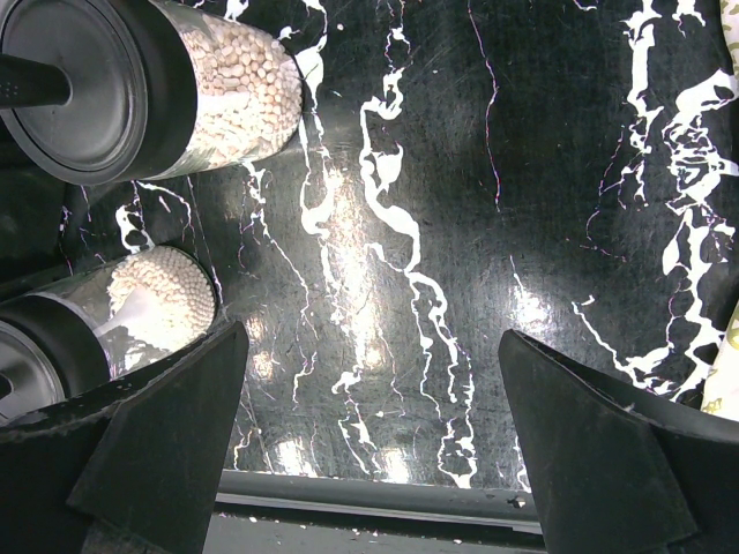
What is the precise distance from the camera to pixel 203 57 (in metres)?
0.155

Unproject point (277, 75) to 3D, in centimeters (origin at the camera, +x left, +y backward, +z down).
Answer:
(4.4, -20.6, -9.5)

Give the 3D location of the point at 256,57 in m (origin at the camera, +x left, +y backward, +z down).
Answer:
(0.051, -0.194, -0.097)

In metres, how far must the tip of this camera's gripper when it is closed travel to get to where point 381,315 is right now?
0.108

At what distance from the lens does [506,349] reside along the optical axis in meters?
0.143

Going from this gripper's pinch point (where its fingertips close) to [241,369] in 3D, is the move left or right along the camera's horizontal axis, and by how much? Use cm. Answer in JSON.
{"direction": "left", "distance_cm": 4.0}

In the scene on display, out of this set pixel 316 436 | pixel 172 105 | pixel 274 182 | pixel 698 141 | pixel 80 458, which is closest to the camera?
pixel 80 458

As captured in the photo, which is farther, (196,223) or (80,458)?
(196,223)

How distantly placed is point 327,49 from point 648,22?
0.452 feet

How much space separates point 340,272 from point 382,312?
0.107 feet

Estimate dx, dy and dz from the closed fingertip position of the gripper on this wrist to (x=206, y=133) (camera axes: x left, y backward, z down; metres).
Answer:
(0.059, -0.014, -0.073)

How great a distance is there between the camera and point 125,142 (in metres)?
0.139

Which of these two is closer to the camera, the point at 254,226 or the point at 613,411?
the point at 613,411

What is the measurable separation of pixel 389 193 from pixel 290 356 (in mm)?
122

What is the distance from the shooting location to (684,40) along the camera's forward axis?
177 millimetres

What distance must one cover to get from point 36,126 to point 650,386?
28.1cm

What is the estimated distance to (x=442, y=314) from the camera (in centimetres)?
24.6

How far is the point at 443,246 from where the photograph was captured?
0.764 feet

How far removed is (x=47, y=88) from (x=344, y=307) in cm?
16.9

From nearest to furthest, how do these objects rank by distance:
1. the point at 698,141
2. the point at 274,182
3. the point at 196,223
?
1. the point at 698,141
2. the point at 274,182
3. the point at 196,223

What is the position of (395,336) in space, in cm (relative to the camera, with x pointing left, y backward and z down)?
(-1.2, -25.9, 3.1)

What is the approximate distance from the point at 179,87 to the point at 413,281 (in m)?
0.145

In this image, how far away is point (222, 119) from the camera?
0.557ft

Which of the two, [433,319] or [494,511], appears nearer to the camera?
[433,319]

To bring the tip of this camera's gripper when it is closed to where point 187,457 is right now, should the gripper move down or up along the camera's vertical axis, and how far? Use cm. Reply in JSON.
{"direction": "down", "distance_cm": 2.1}

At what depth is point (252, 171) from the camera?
0.818 feet

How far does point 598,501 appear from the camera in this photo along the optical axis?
3.24 inches
